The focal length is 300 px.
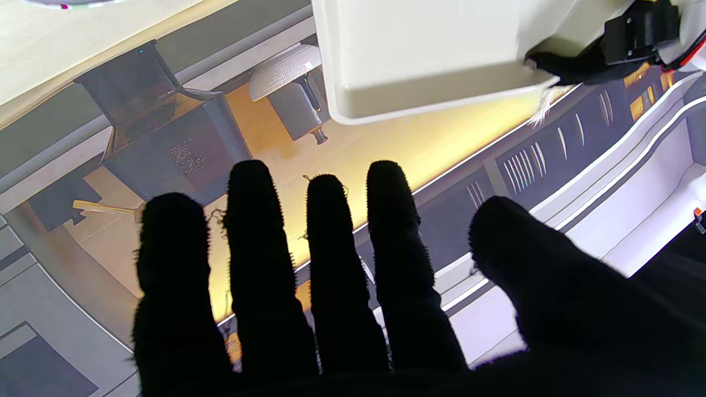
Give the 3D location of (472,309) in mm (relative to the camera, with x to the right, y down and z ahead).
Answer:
(253, 227, 610)

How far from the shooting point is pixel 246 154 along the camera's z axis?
1.704 ft

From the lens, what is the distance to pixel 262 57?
19.45 inches

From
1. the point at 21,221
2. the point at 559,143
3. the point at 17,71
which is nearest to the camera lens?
the point at 17,71

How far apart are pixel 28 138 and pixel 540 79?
2.403ft

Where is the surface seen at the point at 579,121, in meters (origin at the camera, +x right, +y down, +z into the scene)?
(0.560, -0.185, 0.724)

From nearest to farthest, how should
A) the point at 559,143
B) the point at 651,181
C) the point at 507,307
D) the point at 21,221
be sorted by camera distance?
the point at 21,221 < the point at 507,307 < the point at 559,143 < the point at 651,181

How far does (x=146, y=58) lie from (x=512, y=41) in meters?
0.520

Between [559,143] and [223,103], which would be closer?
[223,103]

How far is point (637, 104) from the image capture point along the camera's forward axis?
79.8 centimetres

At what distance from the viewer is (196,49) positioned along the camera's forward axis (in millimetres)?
468

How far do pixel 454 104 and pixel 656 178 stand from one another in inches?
34.84

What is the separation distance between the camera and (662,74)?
0.826 m

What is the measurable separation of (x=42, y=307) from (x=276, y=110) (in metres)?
0.488

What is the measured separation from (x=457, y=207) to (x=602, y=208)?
1.488 ft

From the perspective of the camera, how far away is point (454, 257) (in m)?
0.672

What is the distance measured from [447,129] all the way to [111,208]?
24.18 inches

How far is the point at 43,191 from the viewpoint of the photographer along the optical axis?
0.444 m

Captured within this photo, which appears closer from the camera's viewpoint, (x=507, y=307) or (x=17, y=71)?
(x=17, y=71)

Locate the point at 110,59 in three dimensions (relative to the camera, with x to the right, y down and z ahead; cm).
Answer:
(-35.0, -20.4, 43.8)

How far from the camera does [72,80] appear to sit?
430 mm

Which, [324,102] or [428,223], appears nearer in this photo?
[324,102]

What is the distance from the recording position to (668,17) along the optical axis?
0.257 metres
